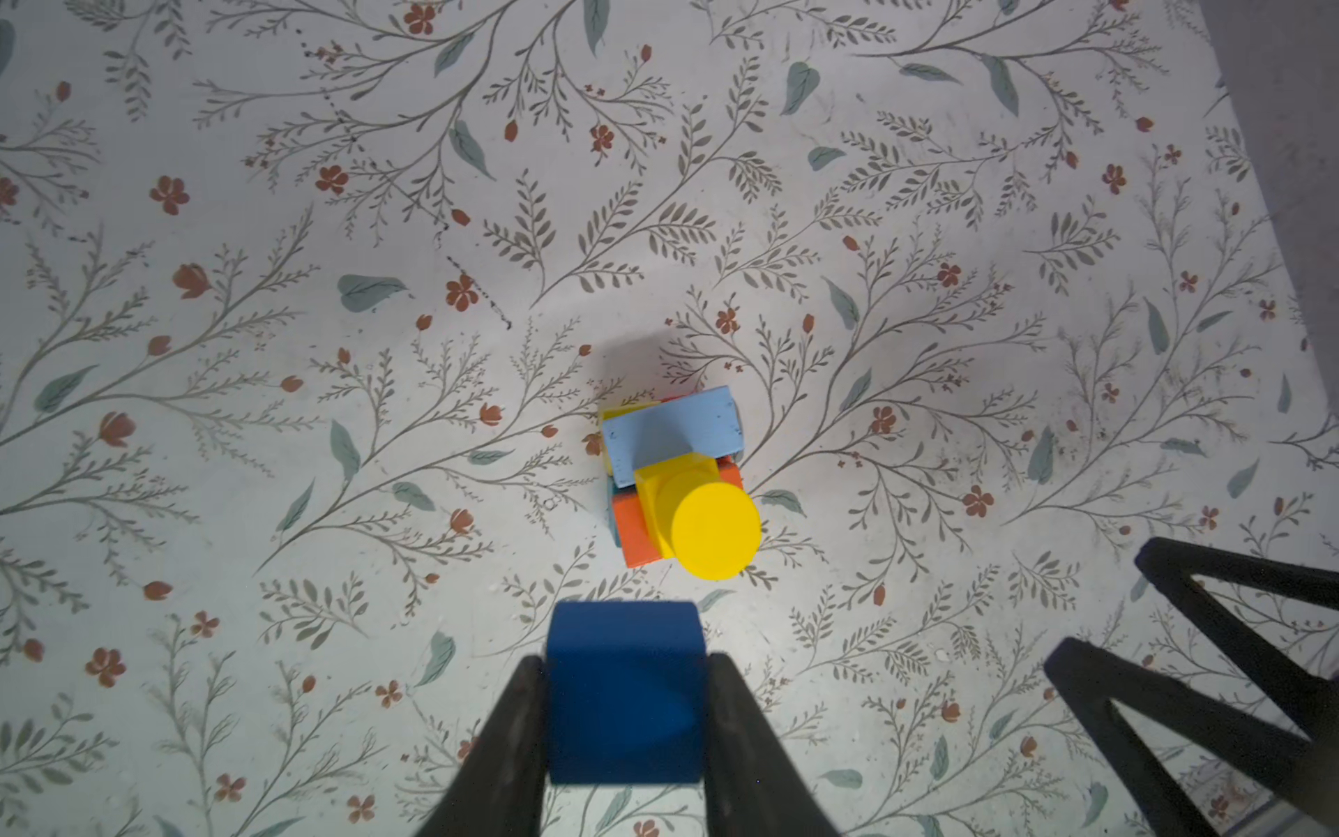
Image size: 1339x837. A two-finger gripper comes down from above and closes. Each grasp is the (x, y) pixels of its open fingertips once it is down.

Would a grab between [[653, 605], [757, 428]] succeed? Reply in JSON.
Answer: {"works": true}

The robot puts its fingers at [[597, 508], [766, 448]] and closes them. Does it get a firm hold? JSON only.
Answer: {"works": true}

